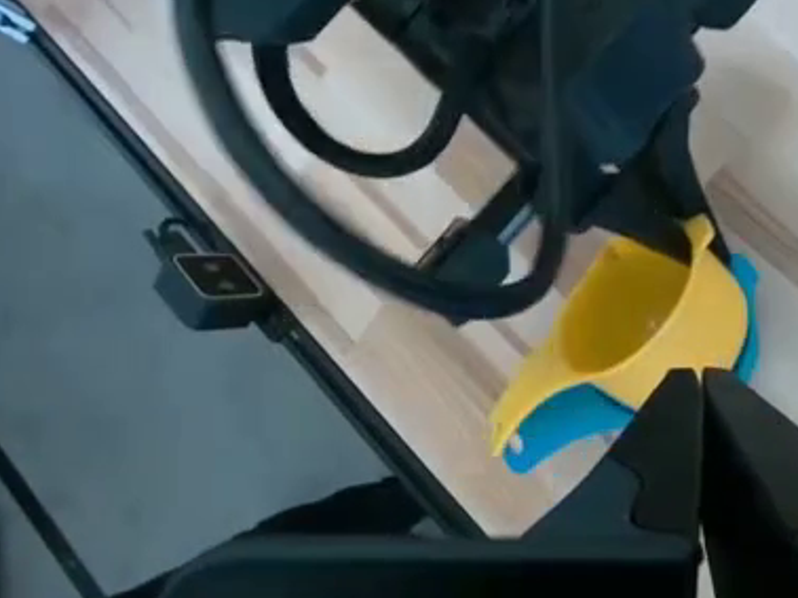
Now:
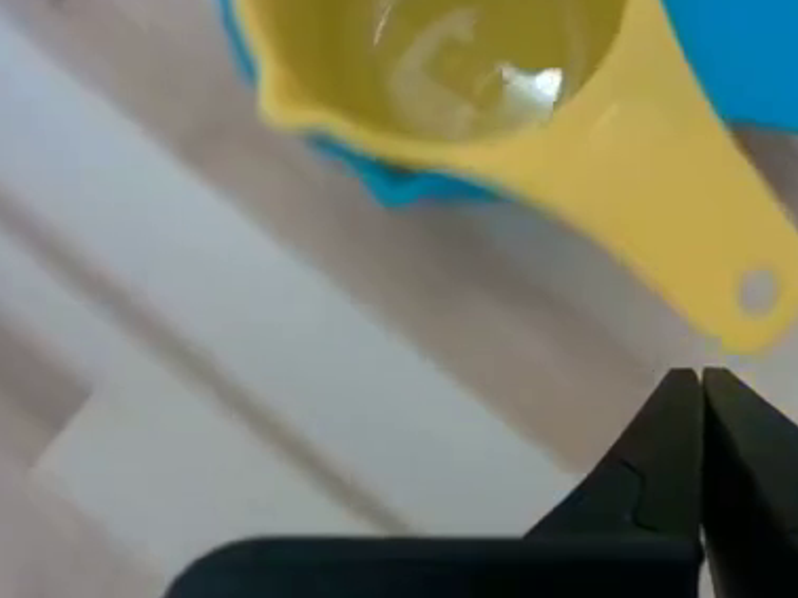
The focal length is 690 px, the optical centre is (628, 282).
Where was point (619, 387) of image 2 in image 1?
hidden
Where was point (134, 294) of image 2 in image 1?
[526, 347]
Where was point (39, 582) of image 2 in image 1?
[491, 470]
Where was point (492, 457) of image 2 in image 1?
hidden
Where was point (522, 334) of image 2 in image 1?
hidden
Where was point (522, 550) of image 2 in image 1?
on the gripper
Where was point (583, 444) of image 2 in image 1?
hidden
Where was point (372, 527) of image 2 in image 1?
hidden
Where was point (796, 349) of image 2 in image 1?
out of view
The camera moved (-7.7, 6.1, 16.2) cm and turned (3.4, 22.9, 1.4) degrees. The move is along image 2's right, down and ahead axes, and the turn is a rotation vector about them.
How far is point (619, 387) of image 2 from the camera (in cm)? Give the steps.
Same point in image 1: hidden, so can't triangulate
Estimated depth ≈ 19.0 cm
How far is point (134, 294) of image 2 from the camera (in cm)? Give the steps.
Same point in image 1: (526, 347)
Lens distortion: small
With the camera's turn undone = (526, 347) rotated by (-3.4, -22.9, -1.4) degrees = (209, 410)
Shift in y = 410 − 294 = 116 px
Pixels from centre = 410 − 282 = 128 px
Depth = (focal length × move down − pixels from centre × move ahead) / shift = (690 × 6.1 − 128 × 16.2) / 116 = (4209 − 2073.6) / 116 = 2135.4 / 116 = 18.4 cm
